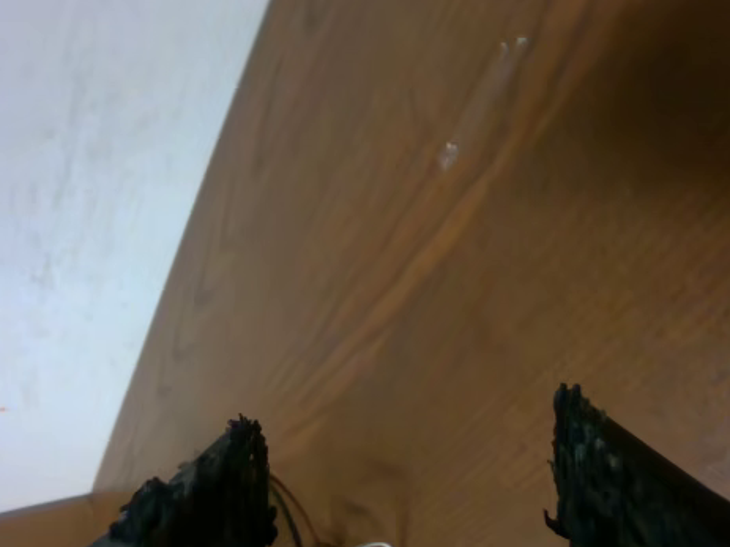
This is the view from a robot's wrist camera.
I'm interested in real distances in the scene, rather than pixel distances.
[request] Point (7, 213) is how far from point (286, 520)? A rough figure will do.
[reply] Around 43 centimeters.
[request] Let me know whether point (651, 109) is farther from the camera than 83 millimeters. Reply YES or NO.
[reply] YES
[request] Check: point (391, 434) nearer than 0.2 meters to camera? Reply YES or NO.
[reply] NO
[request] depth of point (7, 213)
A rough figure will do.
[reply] Approximately 55 centimeters.
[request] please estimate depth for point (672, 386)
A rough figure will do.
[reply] Roughly 20 centimeters from the viewpoint.
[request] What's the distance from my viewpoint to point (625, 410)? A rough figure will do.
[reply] The depth is 21 centimeters.
